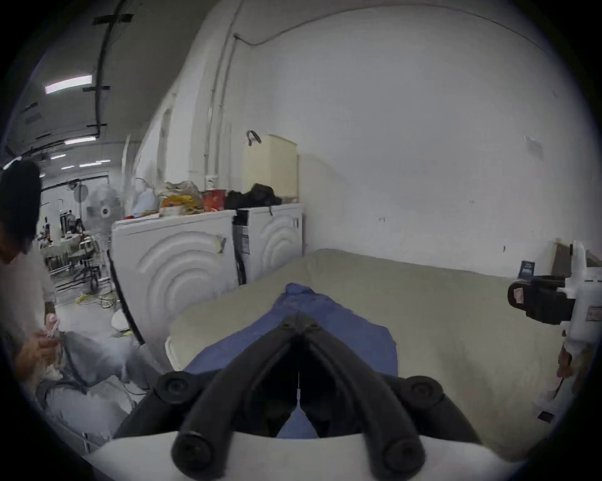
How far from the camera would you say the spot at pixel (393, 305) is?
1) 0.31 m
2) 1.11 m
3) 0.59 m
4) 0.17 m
3
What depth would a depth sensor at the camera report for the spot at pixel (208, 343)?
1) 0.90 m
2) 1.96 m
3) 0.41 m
3
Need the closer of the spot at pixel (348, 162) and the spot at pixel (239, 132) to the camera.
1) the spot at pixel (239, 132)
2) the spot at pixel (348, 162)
2
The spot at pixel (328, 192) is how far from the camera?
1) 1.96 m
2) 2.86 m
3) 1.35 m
3
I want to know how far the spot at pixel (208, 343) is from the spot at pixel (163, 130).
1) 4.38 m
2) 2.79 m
2
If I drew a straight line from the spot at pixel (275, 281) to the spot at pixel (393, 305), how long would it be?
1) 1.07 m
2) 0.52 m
2
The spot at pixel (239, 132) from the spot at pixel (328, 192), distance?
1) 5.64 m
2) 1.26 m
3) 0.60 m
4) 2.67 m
2
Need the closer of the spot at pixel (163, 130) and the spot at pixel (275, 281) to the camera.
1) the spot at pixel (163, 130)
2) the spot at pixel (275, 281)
2
